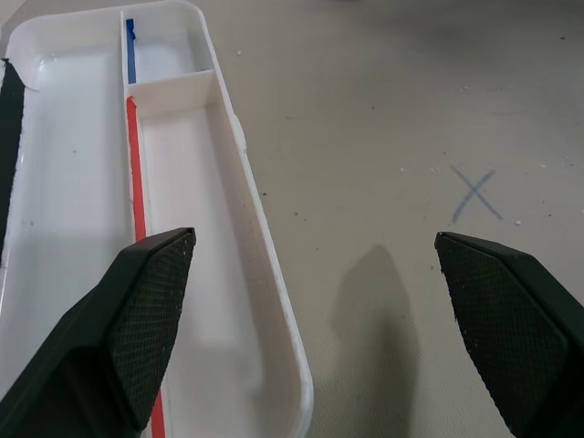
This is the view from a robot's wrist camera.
**Between the point at 181,131 and the faint blue cross near 474,193, what's closest to the camera? Answer in a sentence.**
I'd say the faint blue cross near 474,193.

**Is it the case that the point at 171,328 lies farther from the camera than the point at 51,199? Return a boolean.**
false

**depth from camera for the point at 478,182
Tell me briefly.**
Close to 5.3 inches.

**Ranking the point at 251,374 and the point at 482,309 by distance from the camera, which comes out farther? Tell me briefly.**
the point at 251,374

**What is the depth value of the point at 116,414? Answer in a sentence.**
I'd say 2.5 inches.

**Distance from the point at 171,328 to the faint blue cross near 474,193? Tell me briefly.**
Roughly 4.4 inches in a straight line.

